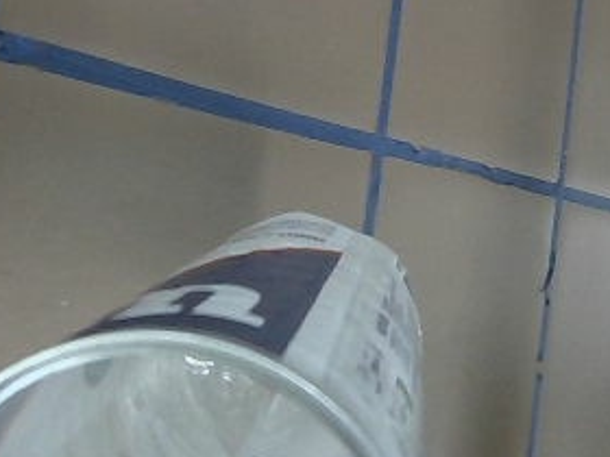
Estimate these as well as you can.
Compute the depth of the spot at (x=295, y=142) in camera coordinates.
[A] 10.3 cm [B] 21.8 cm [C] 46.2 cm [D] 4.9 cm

C

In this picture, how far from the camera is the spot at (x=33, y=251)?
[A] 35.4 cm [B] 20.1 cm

A

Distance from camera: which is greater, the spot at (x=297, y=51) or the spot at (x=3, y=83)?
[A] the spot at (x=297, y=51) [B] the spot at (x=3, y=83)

A

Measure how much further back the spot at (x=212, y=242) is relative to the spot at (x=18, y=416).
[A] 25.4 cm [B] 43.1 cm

A

